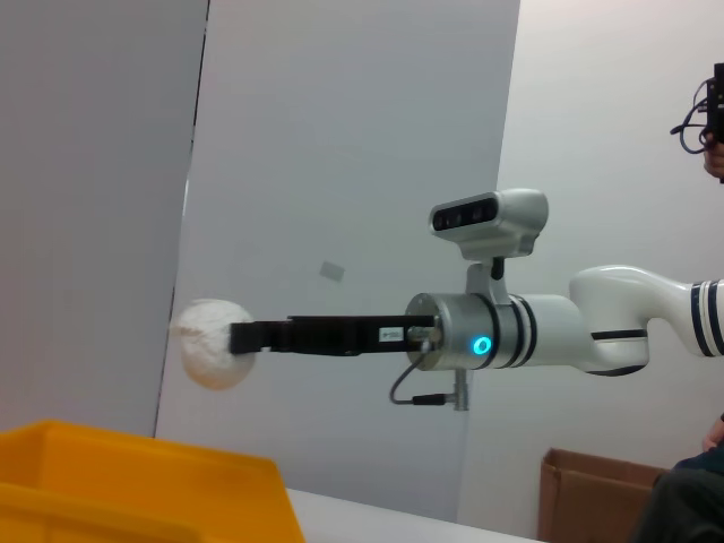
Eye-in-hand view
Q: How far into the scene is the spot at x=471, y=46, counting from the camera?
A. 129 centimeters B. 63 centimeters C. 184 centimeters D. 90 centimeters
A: D.
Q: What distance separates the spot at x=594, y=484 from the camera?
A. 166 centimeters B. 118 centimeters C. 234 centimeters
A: C.
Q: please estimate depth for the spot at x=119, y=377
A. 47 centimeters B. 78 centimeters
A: B.
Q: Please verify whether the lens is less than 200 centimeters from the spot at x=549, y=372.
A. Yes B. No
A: B.
